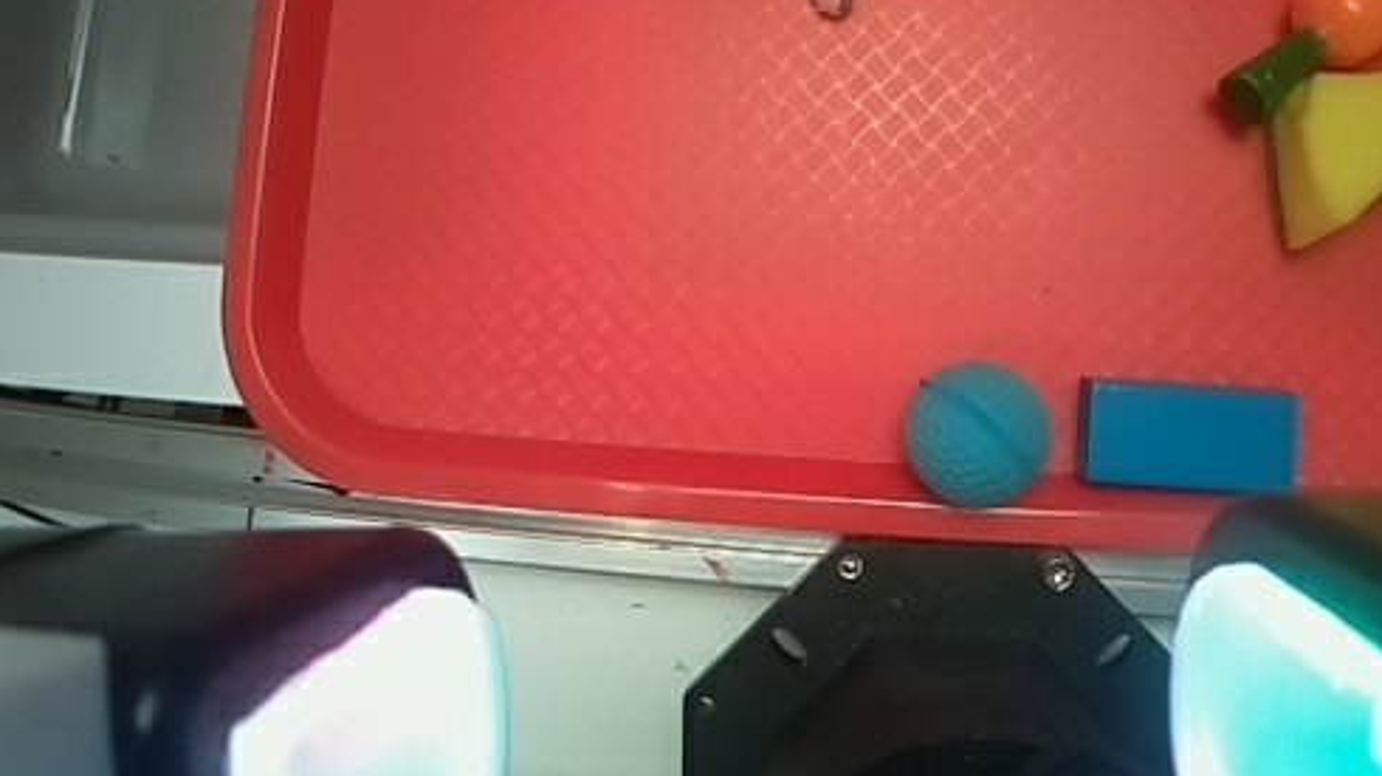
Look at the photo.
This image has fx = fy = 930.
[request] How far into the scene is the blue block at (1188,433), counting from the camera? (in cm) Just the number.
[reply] 25.5
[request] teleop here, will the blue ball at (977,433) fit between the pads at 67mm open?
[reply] yep
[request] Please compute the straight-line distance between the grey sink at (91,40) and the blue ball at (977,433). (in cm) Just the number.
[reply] 32.7
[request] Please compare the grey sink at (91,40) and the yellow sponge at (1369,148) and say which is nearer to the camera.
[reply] yellow sponge
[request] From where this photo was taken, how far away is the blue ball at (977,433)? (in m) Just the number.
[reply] 0.238
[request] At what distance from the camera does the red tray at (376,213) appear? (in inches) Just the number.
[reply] 11.3
